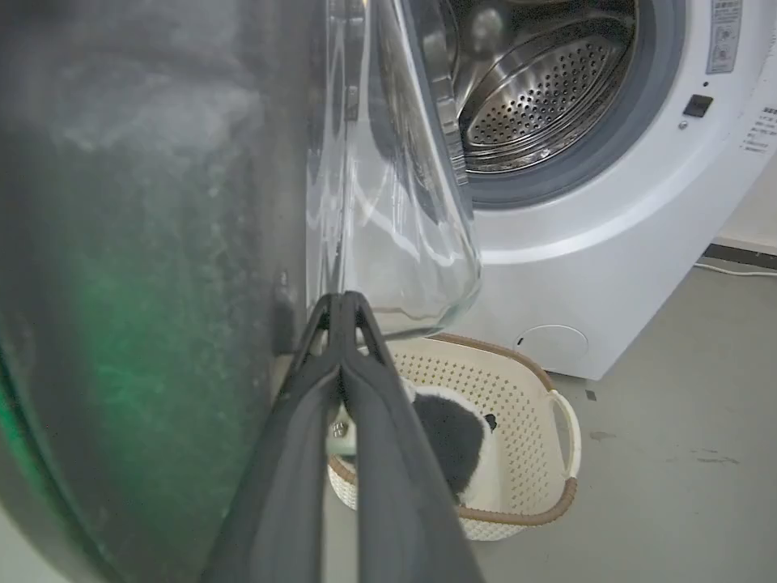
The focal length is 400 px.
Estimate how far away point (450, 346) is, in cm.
57.7
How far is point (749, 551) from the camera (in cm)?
51.4
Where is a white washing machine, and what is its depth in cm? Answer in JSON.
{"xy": [605, 207], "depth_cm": 50.0}
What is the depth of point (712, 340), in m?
0.817
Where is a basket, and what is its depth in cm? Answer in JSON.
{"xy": [504, 383], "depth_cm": 57.8}
